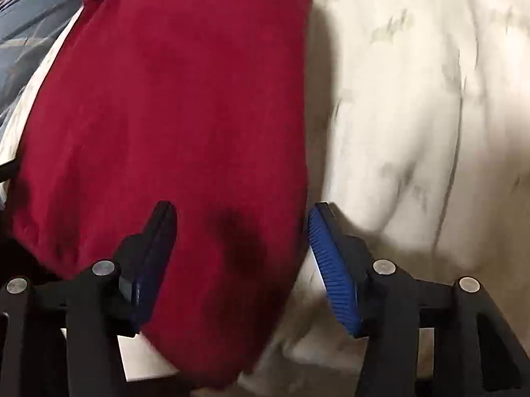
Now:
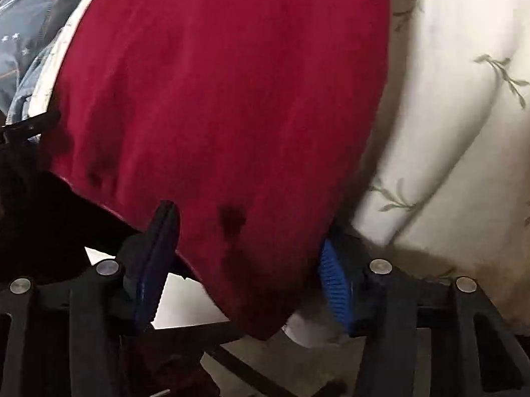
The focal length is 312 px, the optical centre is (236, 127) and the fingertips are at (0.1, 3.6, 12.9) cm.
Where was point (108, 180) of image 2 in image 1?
[69, 255]
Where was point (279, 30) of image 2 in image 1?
[213, 130]
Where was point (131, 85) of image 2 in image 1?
[86, 159]
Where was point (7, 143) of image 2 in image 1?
out of view
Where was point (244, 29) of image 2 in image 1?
[184, 121]
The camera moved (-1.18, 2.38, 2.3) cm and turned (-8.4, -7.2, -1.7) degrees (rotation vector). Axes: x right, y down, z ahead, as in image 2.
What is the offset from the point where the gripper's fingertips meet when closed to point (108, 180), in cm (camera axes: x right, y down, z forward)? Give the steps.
Same point in image 1: (69, 255)
Lens distortion: too large to triangulate
Estimated depth ~ 18.2 cm
Right of the camera ~ -8.1 cm
Down from the camera ~ 3.3 cm
From the fingertips = (right, down, depth) - fingertips = (-8.1, 3.3, 18.2) - (0.1, 3.6, 12.9) = (-8.2, -0.3, 5.3) cm
Would closing now pinch that exact spot? no
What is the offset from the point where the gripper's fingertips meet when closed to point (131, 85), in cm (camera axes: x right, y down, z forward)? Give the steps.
Same point in image 1: (86, 159)
Lens distortion: too large to triangulate
Estimated depth ~ 18.0 cm
Right of the camera ~ -6.4 cm
Down from the camera ~ -2.5 cm
From the fingertips = (right, down, depth) - fingertips = (-6.4, -2.5, 18.0) - (0.1, 3.6, 12.9) = (-6.5, -6.1, 5.1) cm
Would closing now pinch that exact spot? no
